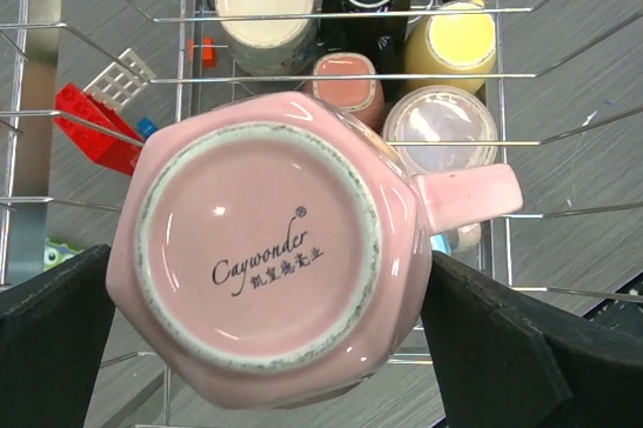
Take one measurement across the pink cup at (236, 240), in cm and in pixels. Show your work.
Actual span ≈ 6.7 cm
Edge pixels: (126, 202), (420, 305)
Span in the image = sqrt((420 - 126)^2 + (305 - 202)^2) = 312 px
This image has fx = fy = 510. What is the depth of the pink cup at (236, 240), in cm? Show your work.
Depth = focal length * actual span / span in the image = 510 * 6.7 / 312 = 11.0 cm
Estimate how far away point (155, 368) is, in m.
0.539
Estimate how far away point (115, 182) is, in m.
0.567
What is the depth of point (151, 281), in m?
0.102
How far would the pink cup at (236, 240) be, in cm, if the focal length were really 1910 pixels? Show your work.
Depth = focal length * actual span / span in the image = 1910 * 6.7 / 312 = 41.0 cm
